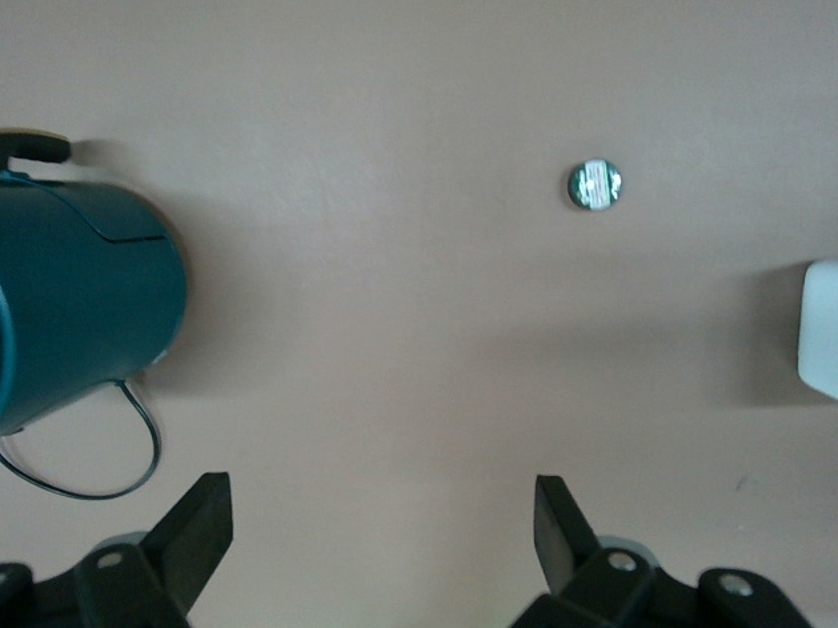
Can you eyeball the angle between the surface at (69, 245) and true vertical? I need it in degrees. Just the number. 1
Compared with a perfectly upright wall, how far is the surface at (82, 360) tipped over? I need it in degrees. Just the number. 1
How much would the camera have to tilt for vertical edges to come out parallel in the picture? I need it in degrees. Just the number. 79
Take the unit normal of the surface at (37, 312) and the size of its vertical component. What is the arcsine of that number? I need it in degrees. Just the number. 0
